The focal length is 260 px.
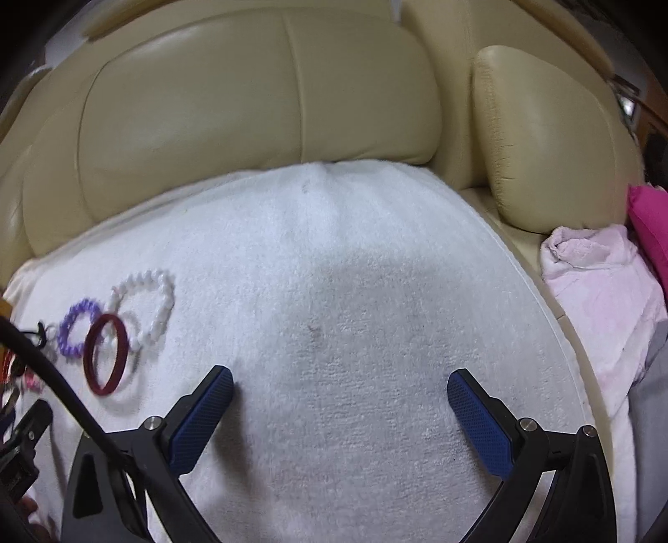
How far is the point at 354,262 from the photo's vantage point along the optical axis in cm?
16.0

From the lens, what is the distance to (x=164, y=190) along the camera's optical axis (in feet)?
0.71

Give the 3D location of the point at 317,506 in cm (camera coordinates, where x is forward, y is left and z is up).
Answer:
(8.0, 0.8, -8.8)

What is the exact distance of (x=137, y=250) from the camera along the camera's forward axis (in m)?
0.17

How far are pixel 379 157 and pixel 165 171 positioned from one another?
25.0 centimetres

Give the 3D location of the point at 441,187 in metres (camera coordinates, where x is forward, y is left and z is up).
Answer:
(0.252, -0.116, 0.120)

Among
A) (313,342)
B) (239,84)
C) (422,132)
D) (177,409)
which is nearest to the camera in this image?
(177,409)

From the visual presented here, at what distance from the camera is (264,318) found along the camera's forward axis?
135 millimetres

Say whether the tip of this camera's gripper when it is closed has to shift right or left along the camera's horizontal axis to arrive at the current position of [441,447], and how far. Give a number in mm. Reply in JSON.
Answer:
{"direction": "right", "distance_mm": 45}

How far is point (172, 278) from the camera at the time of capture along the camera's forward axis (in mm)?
153

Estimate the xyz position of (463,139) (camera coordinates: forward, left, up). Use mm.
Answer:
(320, -202, 249)

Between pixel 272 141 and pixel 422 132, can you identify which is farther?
pixel 422 132

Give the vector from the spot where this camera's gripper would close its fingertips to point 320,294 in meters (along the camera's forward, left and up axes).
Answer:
(0.015, 0.010, 0.037)

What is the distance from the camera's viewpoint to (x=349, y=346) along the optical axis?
0.12 meters

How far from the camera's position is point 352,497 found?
0.269 ft

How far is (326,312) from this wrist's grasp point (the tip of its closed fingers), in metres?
0.03

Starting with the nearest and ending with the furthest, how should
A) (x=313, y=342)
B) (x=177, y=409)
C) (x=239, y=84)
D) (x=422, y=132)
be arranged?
(x=177, y=409), (x=313, y=342), (x=239, y=84), (x=422, y=132)

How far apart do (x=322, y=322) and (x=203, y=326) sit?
0.07m

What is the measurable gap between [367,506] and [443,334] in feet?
0.31

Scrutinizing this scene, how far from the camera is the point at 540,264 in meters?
0.25

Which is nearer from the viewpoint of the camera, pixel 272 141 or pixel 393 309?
pixel 393 309

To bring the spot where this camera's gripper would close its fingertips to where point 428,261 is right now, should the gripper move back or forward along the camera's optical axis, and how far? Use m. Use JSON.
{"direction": "forward", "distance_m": 0.034}

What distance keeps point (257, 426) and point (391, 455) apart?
6.0cm

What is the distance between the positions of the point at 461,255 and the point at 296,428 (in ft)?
0.51

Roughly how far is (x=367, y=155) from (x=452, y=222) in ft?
0.47

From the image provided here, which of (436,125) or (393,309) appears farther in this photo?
(436,125)

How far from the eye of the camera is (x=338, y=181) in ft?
0.74
